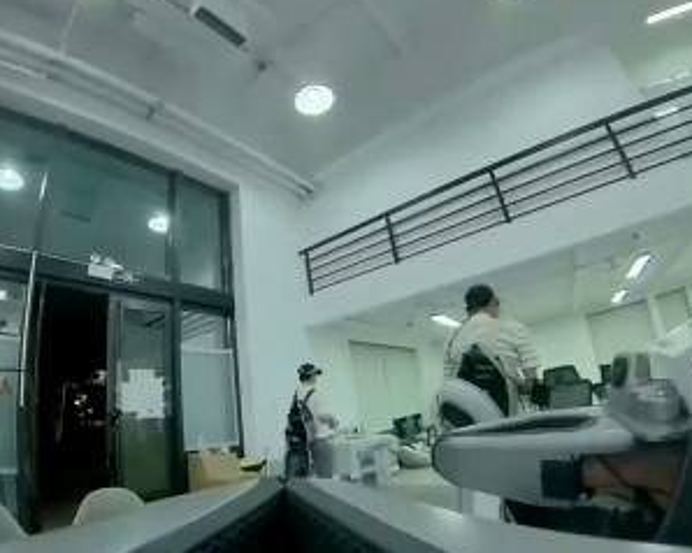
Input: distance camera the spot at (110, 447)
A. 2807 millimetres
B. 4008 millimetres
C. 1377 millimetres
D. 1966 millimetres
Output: A. 2807 millimetres
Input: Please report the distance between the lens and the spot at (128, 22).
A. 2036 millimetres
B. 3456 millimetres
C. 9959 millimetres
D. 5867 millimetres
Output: B. 3456 millimetres
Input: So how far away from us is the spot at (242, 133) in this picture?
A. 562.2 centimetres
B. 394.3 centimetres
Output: A. 562.2 centimetres
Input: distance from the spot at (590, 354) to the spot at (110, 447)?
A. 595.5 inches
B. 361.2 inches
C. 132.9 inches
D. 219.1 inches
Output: B. 361.2 inches
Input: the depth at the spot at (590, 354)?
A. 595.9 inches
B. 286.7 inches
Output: B. 286.7 inches
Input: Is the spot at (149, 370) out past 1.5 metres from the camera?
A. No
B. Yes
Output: B. Yes
